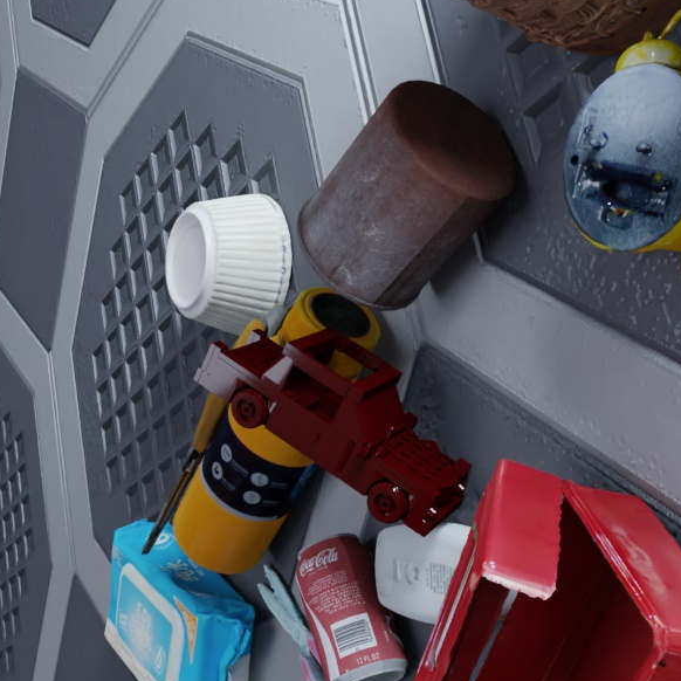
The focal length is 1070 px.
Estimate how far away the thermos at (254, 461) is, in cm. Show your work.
Edges: (334, 289), (195, 563)
Physical size parallel to the image plane ~ 21.9 cm
Apparent size = sqrt((334 - 195)**2 + (563 - 289)**2) = 307 px
Distance from the camera = focal length * physical size / apparent size = 1070 * 21.9 / 307 = 76.3 cm
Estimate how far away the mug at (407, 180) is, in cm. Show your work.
Edges: (481, 109), (329, 285)
Physical size parallel to the image plane ~ 13.8 cm
Apparent size = sqrt((481 - 329)**2 + (285 - 109)**2) = 233 px
Distance from the camera = focal length * physical size / apparent size = 1070 * 13.8 / 233 = 63.4 cm
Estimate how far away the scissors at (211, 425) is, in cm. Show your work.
Edges: (277, 307), (142, 551)
Physical size parallel to the image plane ~ 21.3 cm
Apparent size = sqrt((277 - 142)**2 + (551 - 307)**2) = 279 px
Distance from the camera = focal length * physical size / apparent size = 1070 * 21.3 / 279 = 81.7 cm
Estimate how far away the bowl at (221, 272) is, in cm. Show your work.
Edges: (234, 195), (233, 334)
Physical size parallel to the image plane ~ 11.0 cm
Apparent size = sqrt((234 - 233)**2 + (334 - 195)**2) = 139 px
Distance from the camera = focal length * physical size / apparent size = 1070 * 11.0 / 139 = 84.7 cm
